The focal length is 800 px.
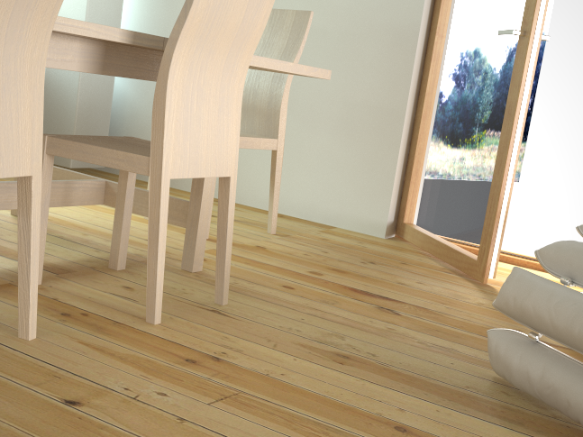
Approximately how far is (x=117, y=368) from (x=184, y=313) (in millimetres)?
493

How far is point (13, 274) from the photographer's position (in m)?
2.40

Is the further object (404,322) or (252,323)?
(404,322)

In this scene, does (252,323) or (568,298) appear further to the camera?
(252,323)

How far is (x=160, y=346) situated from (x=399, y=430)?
633 mm

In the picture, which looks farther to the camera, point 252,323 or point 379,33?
point 379,33

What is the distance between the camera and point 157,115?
2.07m

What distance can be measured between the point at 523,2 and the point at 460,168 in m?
0.75

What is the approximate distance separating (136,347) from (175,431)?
0.46 meters

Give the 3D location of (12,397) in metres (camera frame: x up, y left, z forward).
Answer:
(-0.35, 0.54, 1.56)

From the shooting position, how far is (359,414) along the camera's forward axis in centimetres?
173

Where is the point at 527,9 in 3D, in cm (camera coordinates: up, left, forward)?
(81, -91, 309)

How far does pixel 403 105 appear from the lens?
12.8 ft

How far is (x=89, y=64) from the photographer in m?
2.18

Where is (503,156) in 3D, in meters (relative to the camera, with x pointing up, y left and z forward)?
(0.25, -0.84, 3.15)

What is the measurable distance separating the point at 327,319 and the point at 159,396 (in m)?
0.85

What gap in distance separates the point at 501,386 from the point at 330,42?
2.45 metres

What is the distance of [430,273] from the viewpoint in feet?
10.9

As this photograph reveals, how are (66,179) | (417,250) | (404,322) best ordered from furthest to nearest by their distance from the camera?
(417,250) > (66,179) > (404,322)

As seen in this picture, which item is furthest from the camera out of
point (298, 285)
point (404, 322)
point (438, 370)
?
point (298, 285)

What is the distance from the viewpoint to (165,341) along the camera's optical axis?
2.01 m

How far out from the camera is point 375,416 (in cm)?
173

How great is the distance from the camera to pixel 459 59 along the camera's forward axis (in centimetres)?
363
